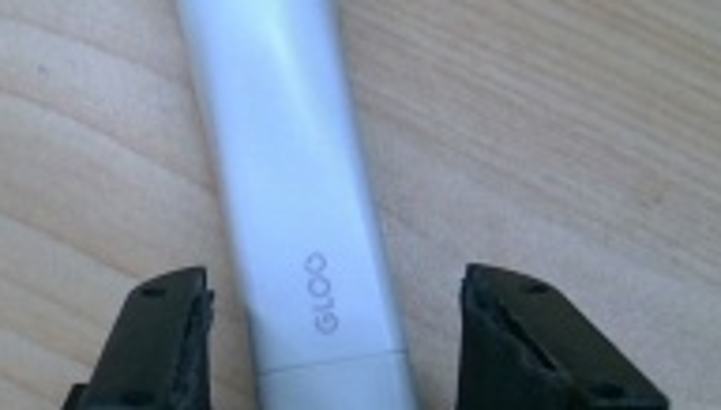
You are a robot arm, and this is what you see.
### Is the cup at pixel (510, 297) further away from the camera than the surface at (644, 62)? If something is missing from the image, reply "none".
none

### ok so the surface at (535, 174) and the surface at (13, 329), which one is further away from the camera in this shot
The surface at (535, 174) is deeper.

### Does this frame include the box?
no

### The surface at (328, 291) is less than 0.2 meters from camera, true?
yes

